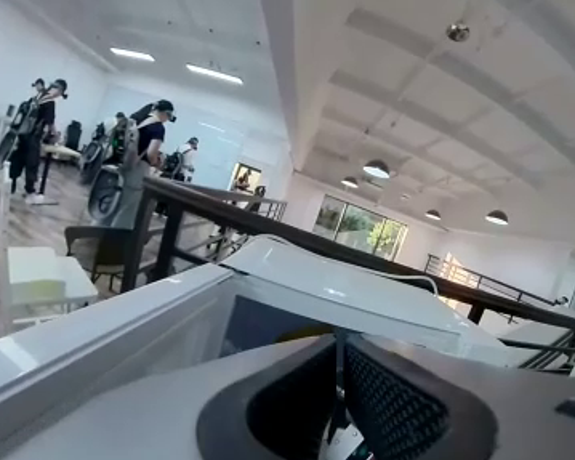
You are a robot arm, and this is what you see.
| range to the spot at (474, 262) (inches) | 197.0 |
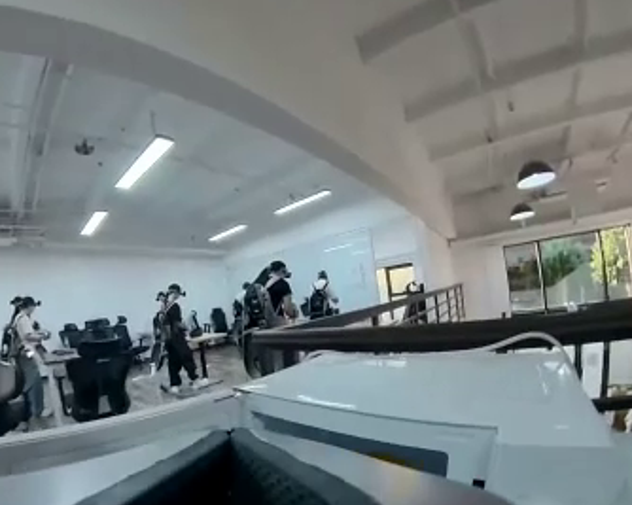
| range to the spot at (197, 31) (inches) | 43.5 |
